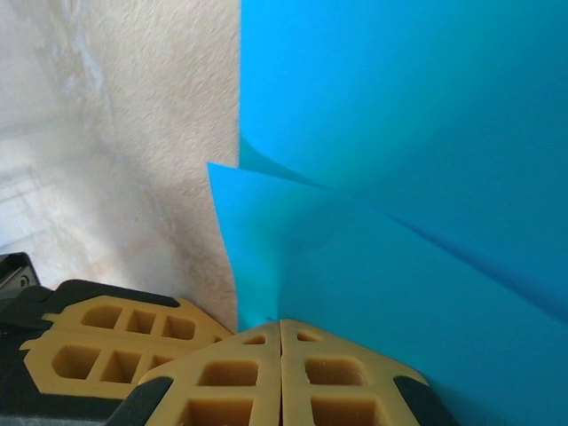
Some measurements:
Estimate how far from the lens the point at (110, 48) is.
Looks like 9.4 cm.
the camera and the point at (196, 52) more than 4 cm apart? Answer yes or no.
yes
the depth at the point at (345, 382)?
It's 7.2 cm away.
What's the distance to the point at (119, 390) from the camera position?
8.7 cm, roughly.
